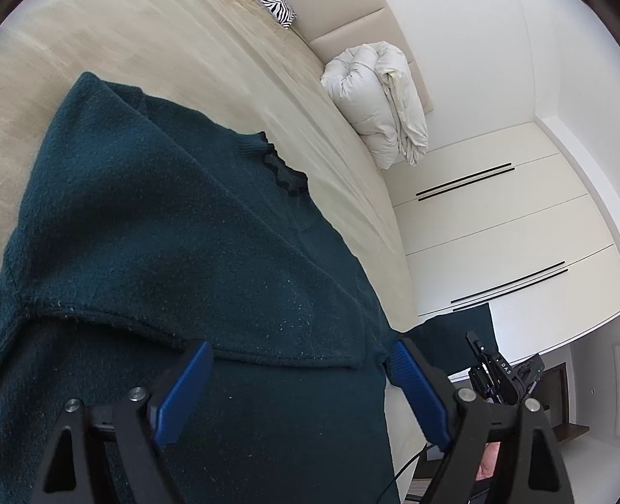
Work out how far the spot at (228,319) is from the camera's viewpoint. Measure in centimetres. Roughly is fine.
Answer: 16 centimetres
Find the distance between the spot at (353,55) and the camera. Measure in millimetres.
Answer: 1171 millimetres
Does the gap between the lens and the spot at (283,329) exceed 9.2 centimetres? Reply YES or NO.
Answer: YES
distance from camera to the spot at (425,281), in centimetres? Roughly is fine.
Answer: 175 centimetres
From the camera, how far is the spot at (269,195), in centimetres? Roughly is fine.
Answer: 27 centimetres
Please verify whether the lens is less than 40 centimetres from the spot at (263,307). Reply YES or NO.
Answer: YES
